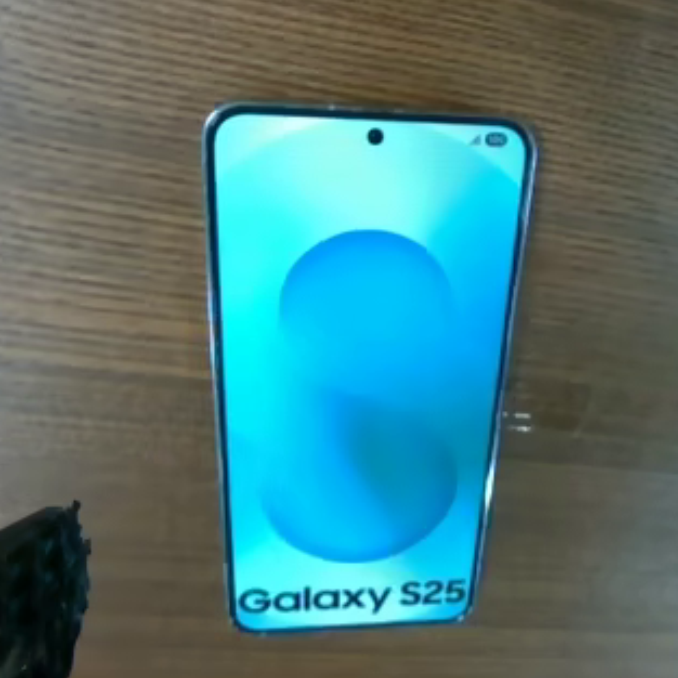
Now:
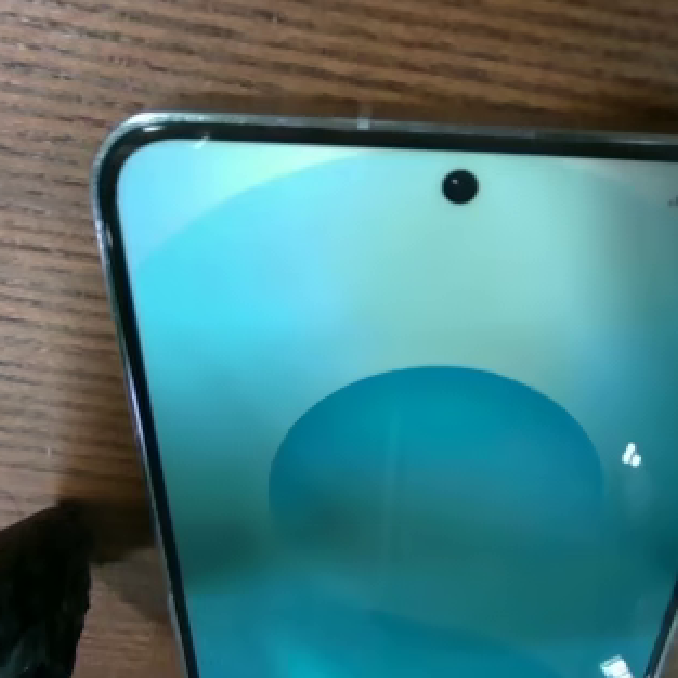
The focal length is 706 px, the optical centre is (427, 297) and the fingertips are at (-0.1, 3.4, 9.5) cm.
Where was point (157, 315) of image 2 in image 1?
[225, 204]
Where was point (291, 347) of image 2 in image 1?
[295, 220]
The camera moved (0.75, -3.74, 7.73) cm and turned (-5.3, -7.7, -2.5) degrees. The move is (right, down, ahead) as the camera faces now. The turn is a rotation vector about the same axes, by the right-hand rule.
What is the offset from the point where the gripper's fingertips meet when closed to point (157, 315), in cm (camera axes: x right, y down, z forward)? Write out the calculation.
Match in image 1: (225, 204)
Lens distortion: small
Corrected for the turn = (225, 204) rotated by (5.3, 7.7, 2.5) degrees = (328, 133)
Disparity in y = 133 - 315 = -182 px
Pixels from centre = 133 - 297 = -164 px
Depth = (focal length * move down - pixels from centre * move ahead) / disparity = (706 * (-3.74) - (-164) * 7.73) / (-182) = (-2640.44 - (-1267.72)) / (-182) = -1372.72 / (-182) = 7.5 cm
Right of the camera = (x - centre x) * depth / focal length = (157 - 427) * 7.5 / 706 = -2.9 cm
Down from the camera = (y - centre y) * depth / focal length = (315 - 297) * 7.5 / 706 = 0.2 cm
From the fingertips = (right, down, depth) - fingertips = (-2.9, 0.2, 7.5) - (-0.1, 3.4, 9.5) = (-2.8, -3.2, -2.0) cm
Would closing now pinch that exact spot? no
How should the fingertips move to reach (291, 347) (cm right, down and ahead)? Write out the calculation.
Match in image 1: (295, 220)
Lens distortion: small
Corrected for the turn = (295, 220) rotated by (5.3, 7.7, 2.5) degrees = (395, 151)
Disparity in y = 151 - 347 = -196 px
Pixels from centre = 151 - 297 = -146 px
Depth = (focal length * move down - pixels from centre * move ahead) / disparity = (706 * (-3.74) - (-146) * 7.73) / (-196) = (-2640.44 - (-1128.58)) / (-196) = -1511.86 / (-196) = 7.7 cm
Right of the camera = (x - centre x) * depth / focal length = (291 - 427) * 7.7 / 706 = -1.5 cm
Down from the camera = (y - centre y) * depth / focal length = (347 - 297) * 7.7 / 706 = 0.5 cm
From the fingertips = (right, down, depth) - fingertips = (-1.5, 0.5, 7.7) - (-0.1, 3.4, 9.5) = (-1.4, -2.9, -1.8) cm
Would closing now pinch that exact spot? no
